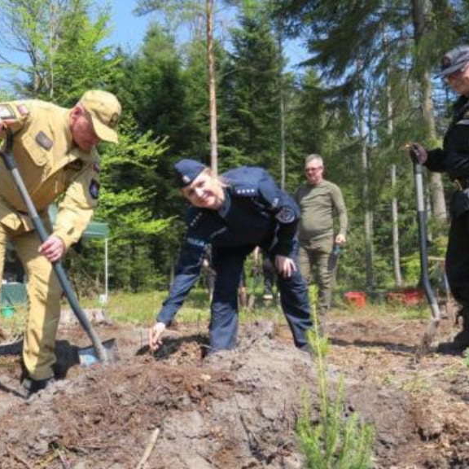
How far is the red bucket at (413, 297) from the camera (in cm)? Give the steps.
Edge pixels: (400, 297), (423, 297)
Physical size: about 38.0 cm
Size in pixels = 423 - 400 = 23 px
Focal length: about 570 px
Distance = focal length * physical size / size in pixels = 570 * 38.0 / 23 = 941.7 cm
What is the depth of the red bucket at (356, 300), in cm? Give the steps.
Edge pixels: (344, 298), (366, 298)
Physical size: about 37.0 cm
Size in pixels = 366 - 344 = 22 px
Distance = focal length * physical size / size in pixels = 570 * 37.0 / 22 = 958.6 cm
